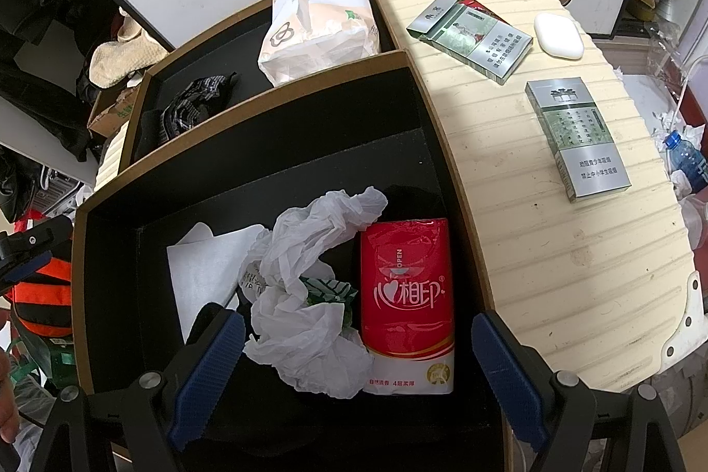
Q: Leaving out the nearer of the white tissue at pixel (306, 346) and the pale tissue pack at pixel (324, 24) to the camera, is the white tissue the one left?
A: No.
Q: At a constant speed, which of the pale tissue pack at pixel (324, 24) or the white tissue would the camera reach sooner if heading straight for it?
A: The white tissue.
